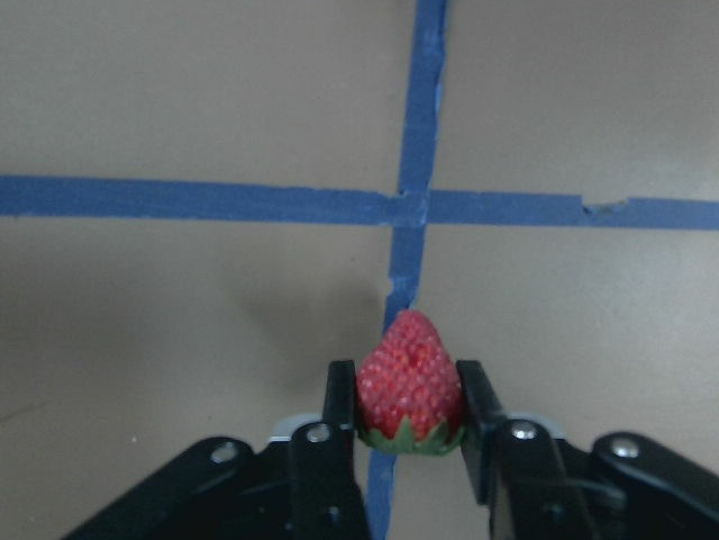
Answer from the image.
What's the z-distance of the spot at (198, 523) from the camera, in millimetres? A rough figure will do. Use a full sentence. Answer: Looking through the camera, the spot at (198, 523) is about 96 mm away.
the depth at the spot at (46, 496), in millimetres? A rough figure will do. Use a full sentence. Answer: The camera is separated from the spot at (46, 496) by 153 mm.
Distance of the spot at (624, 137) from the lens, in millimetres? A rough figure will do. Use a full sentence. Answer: From the viewpoint of this photo, the spot at (624, 137) is 156 mm away.
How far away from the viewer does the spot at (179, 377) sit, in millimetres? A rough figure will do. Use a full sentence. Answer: In this image, the depth of the spot at (179, 377) is roughly 150 mm.
